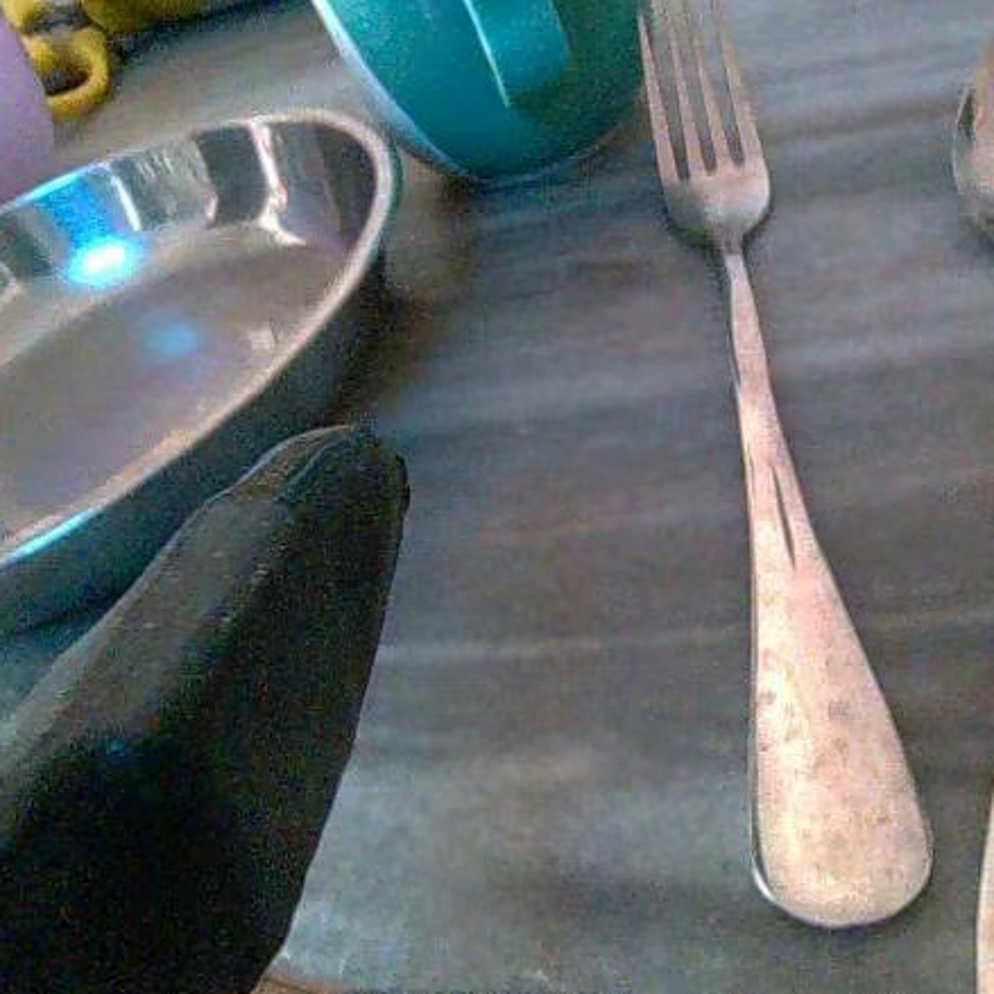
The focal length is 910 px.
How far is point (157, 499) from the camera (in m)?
0.139
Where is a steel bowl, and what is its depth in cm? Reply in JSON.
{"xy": [150, 318], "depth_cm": 21.8}
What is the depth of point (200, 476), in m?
0.144
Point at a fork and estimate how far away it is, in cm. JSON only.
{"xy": [841, 827], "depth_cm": 9.5}
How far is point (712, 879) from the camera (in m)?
0.096
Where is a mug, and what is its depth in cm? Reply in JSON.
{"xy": [487, 35], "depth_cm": 16.3}
